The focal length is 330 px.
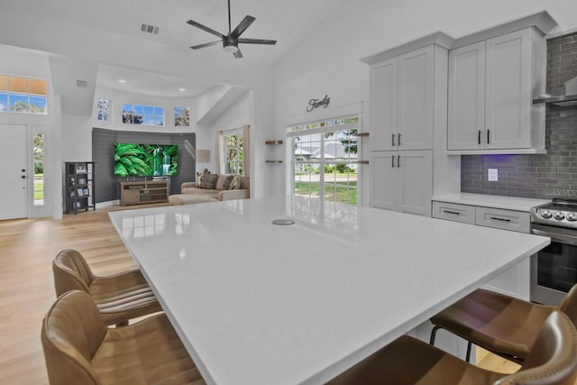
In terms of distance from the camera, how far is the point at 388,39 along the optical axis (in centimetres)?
443

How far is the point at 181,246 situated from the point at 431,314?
96 centimetres

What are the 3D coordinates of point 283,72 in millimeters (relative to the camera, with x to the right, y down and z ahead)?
(-98, -2363, 6512)

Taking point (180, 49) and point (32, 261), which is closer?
point (32, 261)

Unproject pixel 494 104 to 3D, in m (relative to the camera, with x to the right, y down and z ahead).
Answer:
(1.89, -0.81, 3.03)

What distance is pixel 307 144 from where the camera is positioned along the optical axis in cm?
601

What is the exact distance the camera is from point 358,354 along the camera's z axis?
23.8 inches

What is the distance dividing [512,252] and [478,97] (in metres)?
2.43

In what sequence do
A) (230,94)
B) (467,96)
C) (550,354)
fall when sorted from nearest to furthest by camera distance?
(550,354)
(467,96)
(230,94)

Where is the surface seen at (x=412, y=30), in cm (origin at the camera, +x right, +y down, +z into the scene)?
(155, -203, 414)

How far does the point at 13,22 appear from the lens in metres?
4.30

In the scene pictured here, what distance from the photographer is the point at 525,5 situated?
3.15 m

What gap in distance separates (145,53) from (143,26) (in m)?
0.47

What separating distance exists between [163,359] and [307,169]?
5.20m

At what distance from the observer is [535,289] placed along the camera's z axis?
258cm

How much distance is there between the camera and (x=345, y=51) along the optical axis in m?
5.05

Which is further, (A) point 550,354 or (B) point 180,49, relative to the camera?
(B) point 180,49

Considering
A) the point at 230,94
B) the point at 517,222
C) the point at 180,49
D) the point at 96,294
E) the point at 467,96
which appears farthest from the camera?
the point at 230,94

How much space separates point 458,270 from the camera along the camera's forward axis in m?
1.02

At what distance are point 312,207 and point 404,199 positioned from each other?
1.63 metres

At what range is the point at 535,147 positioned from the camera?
290 cm

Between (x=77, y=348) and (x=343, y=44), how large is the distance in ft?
17.1

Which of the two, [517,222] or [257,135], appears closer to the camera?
[517,222]
